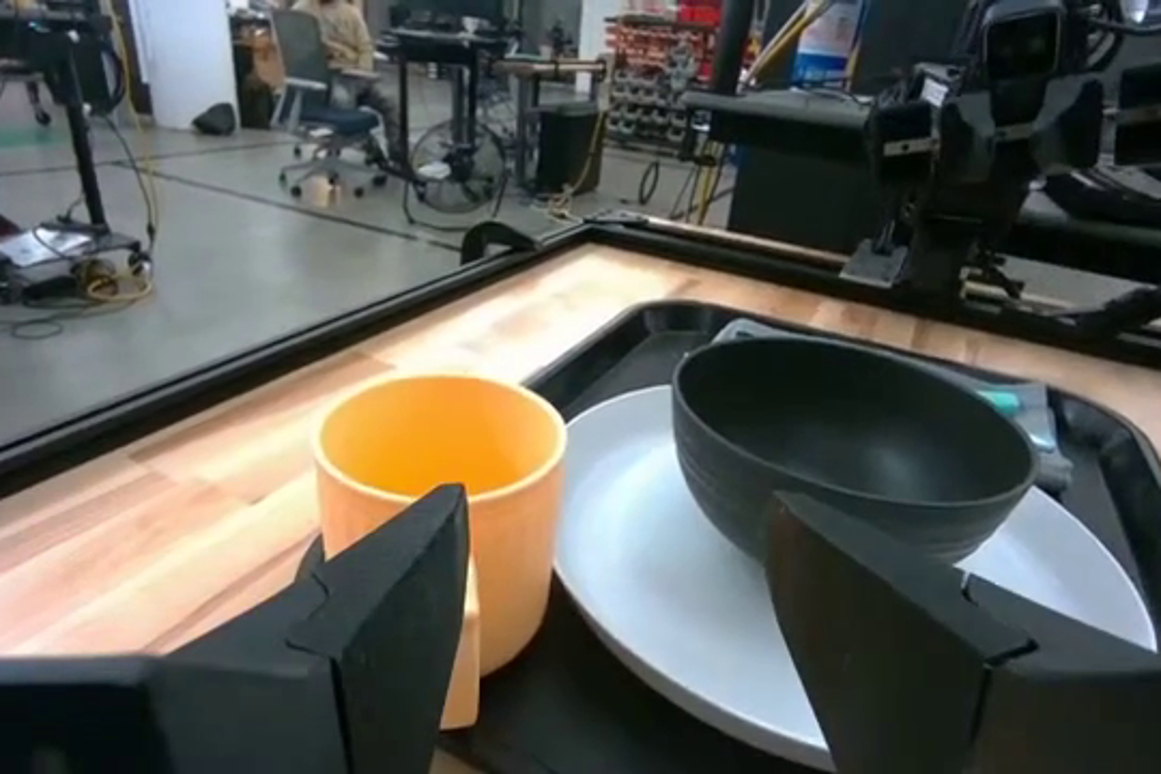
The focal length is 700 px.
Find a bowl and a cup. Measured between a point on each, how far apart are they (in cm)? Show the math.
Bowl: at (818, 420), depth ≈ 35.6 cm
Cup: at (416, 433), depth ≈ 27.8 cm
Gap across the image ≈ 19.0 cm
Depth gap = 35.6 − 27.8 = 7.8 cm
Total distance = √(gap across the image² + depth gap²) = √(19.0² + 7.8²) = 20.5 cm
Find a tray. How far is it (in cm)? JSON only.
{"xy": [575, 719], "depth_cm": 23.6}
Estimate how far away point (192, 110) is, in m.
5.10
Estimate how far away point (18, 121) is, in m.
3.42
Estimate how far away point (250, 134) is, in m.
5.34
